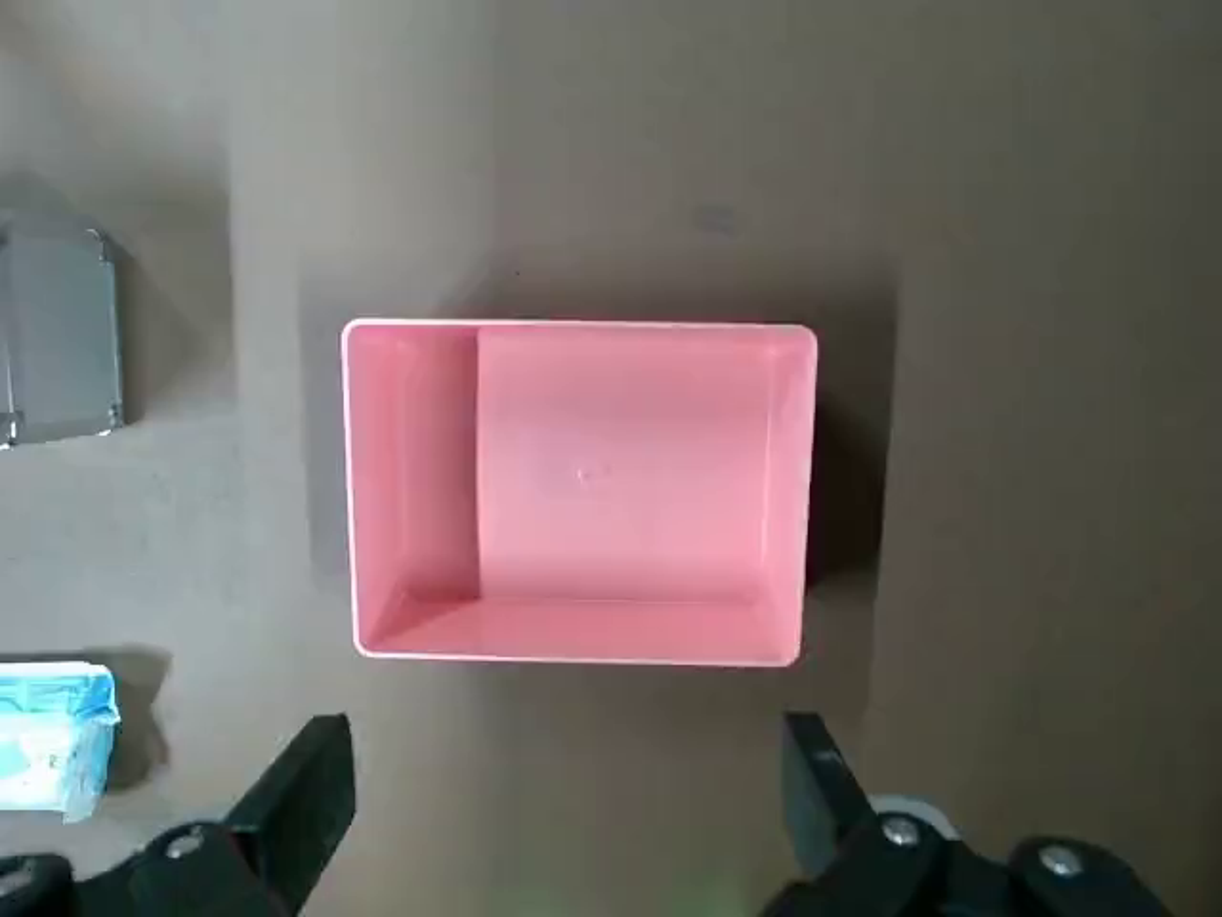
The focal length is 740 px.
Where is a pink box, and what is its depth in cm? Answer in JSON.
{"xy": [579, 491], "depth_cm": 60.7}
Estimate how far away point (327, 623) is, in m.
0.636
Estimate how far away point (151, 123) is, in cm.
57.7
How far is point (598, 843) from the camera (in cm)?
66.2
